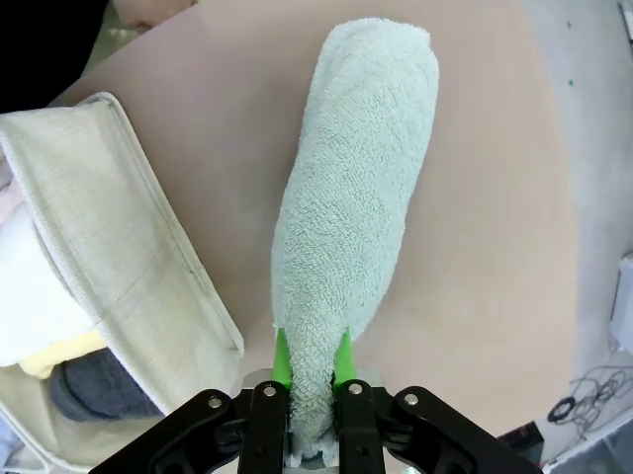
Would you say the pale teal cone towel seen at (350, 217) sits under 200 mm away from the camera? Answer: Yes
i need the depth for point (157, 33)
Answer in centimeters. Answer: 22.6
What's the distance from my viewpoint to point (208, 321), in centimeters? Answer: 28.0
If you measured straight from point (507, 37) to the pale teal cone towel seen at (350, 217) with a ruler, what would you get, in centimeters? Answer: 23.1
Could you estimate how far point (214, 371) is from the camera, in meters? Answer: 0.258
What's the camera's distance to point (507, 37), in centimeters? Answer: 23.1
